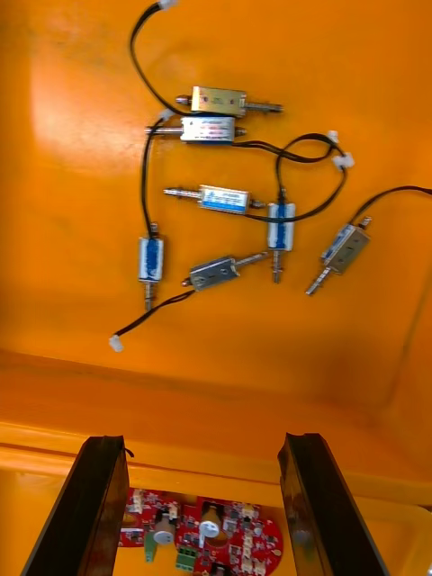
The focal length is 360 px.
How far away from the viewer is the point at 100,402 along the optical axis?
0.741ft

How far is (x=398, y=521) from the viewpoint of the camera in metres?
0.211

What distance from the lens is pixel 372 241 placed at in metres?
0.232

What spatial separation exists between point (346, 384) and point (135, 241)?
7.25 inches

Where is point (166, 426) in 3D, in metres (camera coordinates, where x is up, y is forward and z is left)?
(-0.090, 0.216, 0.025)

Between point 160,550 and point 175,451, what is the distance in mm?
171

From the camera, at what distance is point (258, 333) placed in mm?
251

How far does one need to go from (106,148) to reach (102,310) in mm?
109

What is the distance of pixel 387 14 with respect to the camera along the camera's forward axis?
0.655ft

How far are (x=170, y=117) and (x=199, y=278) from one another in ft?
0.329

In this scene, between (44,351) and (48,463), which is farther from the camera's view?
(44,351)

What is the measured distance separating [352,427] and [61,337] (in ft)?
0.703

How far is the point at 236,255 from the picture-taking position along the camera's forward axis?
23.7 cm

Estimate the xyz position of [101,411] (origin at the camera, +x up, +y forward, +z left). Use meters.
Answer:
(-0.082, 0.218, 0.066)

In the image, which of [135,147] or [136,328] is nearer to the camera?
[135,147]

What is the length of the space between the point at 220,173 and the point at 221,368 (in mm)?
137

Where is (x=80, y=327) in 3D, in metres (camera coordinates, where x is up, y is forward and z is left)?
(-0.034, 0.252, 0.090)

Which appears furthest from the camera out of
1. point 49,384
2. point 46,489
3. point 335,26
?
point 46,489

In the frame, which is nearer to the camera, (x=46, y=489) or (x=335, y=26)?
(x=335, y=26)

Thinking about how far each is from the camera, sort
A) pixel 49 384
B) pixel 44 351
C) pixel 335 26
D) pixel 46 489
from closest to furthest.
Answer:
1. pixel 335 26
2. pixel 49 384
3. pixel 44 351
4. pixel 46 489

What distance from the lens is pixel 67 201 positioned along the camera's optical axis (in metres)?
0.228

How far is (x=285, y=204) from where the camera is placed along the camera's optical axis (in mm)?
213

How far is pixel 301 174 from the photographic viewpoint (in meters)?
0.222
